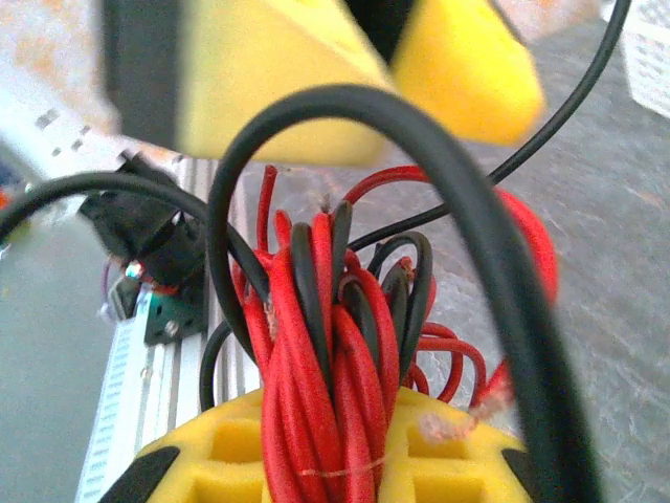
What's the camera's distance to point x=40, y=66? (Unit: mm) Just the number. 564
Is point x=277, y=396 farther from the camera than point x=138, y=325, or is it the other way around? point x=138, y=325
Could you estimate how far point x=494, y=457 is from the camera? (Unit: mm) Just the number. 62
